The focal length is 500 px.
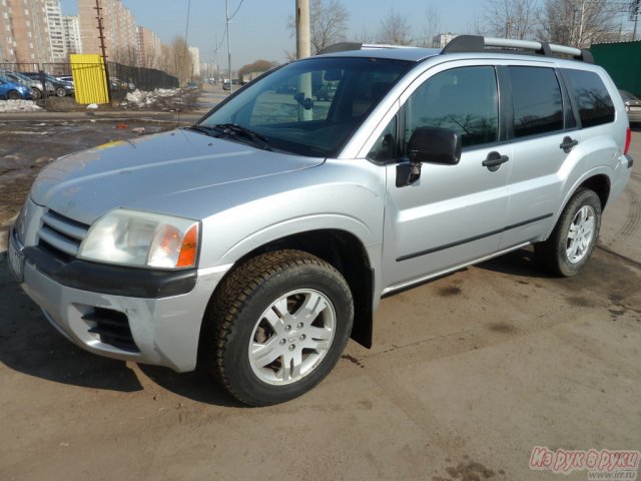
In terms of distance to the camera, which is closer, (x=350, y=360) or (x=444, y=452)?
(x=444, y=452)

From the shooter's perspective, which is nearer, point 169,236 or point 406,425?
point 169,236

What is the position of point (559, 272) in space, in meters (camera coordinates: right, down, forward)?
(2.04, 0.27, 4.29)

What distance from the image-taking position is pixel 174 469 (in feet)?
7.18

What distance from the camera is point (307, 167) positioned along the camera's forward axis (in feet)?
8.26

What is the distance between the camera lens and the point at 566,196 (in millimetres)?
3980

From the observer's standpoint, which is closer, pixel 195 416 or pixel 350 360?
pixel 195 416

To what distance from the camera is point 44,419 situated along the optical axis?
8.05 ft

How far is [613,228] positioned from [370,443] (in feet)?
16.1

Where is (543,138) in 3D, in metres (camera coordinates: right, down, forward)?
(1.63, -0.74, 3.67)

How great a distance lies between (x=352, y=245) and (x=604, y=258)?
3.45 metres

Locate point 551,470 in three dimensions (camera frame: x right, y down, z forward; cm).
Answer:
(105, 104, 229)

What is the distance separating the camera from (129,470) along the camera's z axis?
2166 millimetres

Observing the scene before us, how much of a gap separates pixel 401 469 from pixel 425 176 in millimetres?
1562

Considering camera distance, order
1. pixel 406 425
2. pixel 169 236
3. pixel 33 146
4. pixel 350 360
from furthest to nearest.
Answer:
pixel 33 146, pixel 350 360, pixel 406 425, pixel 169 236

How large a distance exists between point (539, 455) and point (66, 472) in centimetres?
212

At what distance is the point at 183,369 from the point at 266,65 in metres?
77.0

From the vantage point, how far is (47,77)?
27.9 meters

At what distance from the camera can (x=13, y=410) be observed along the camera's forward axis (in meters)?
2.51

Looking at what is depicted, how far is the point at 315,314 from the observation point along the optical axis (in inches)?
101

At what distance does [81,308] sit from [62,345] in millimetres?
1108

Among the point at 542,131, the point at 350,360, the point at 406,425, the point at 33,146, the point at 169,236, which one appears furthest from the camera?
the point at 33,146

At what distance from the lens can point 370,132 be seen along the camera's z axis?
270 cm
